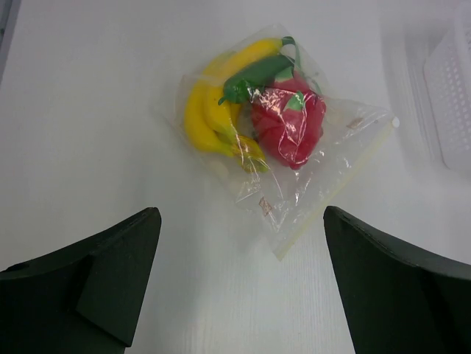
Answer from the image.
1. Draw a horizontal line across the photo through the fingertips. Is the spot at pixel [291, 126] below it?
No.
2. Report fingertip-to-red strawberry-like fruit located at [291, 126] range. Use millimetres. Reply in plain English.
I'd put it at 214 millimeters.
